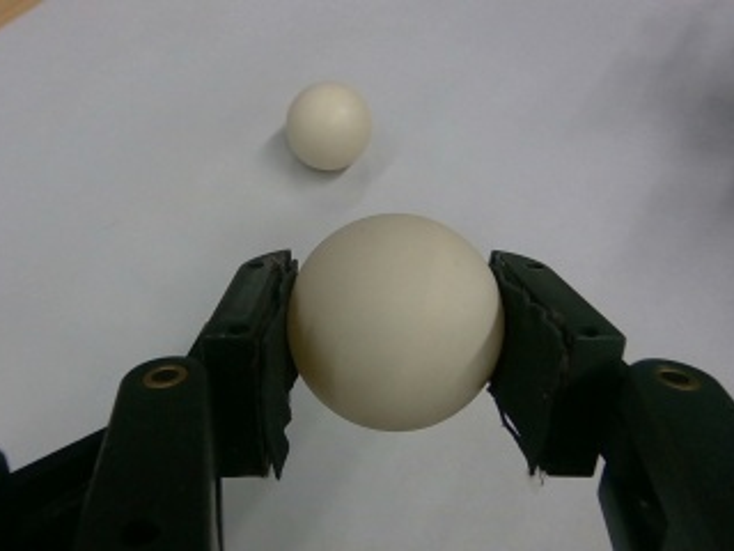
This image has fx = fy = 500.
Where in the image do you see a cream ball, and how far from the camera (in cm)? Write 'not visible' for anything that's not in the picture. x=393, y=320, 6.9 centimetres
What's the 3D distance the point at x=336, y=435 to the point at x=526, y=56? 23.8 centimetres.
